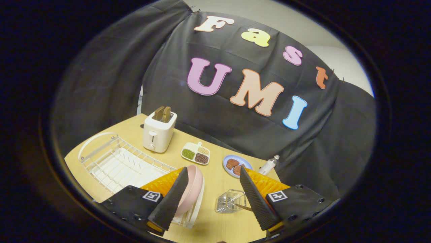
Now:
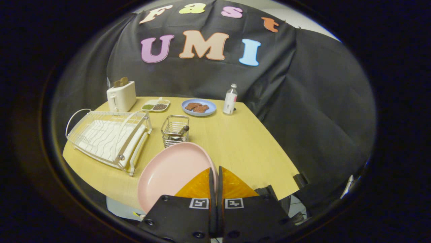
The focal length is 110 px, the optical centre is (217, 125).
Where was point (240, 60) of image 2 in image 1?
[284, 120]
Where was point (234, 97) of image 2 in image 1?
[272, 166]
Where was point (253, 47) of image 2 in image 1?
[300, 108]
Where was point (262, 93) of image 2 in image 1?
[289, 155]
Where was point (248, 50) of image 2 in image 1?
[294, 110]
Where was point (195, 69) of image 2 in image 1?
[240, 118]
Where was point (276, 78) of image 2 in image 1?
[306, 141]
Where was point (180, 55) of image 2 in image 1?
[231, 99]
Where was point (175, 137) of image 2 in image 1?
[225, 206]
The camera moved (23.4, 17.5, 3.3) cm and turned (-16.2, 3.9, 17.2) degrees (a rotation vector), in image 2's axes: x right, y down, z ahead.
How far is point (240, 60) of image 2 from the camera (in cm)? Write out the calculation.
Match in image 1: (284, 120)
Lens distortion: too large to triangulate
Depth ≈ 70.3 cm
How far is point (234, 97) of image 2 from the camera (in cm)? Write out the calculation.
Match in image 1: (272, 166)
Lens distortion: too large to triangulate
Depth ≈ 58.7 cm
